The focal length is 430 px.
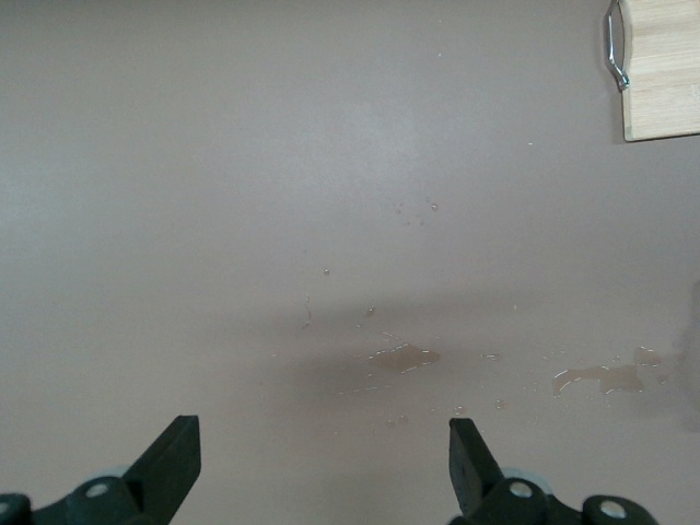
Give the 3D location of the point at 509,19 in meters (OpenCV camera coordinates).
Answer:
(0.183, -0.292, 0.494)

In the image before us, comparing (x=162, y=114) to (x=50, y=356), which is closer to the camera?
(x=162, y=114)

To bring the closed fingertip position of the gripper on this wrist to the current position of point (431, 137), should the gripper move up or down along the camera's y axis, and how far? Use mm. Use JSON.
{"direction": "up", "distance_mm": 220}

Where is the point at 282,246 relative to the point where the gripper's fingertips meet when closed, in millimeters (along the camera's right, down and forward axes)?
(-79, -88, 374)

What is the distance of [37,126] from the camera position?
1.749 feet

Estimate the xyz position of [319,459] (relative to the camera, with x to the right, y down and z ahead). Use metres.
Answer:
(-0.045, 0.261, 0.573)

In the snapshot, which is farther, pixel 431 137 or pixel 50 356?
pixel 50 356

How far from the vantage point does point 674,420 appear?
544 millimetres

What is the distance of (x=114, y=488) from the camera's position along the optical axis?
10.5 centimetres

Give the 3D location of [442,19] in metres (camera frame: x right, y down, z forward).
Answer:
(0.105, -0.293, 0.497)

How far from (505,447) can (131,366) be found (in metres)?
0.512

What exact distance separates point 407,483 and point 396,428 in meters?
0.082

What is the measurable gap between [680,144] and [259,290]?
0.544m

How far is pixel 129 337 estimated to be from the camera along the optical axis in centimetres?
56.3

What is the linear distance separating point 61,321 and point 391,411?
457 mm

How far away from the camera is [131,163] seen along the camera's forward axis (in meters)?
0.534

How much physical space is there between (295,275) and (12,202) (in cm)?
38.2

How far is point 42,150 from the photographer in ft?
1.760

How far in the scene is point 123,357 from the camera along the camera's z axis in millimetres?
567

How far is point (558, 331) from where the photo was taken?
1.762 ft

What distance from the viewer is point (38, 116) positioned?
531mm

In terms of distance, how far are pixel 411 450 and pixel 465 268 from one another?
0.253 m

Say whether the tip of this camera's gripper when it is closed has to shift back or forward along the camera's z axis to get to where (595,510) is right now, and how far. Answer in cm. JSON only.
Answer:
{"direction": "back", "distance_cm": 6.9}

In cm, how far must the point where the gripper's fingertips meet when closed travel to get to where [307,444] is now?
44.6
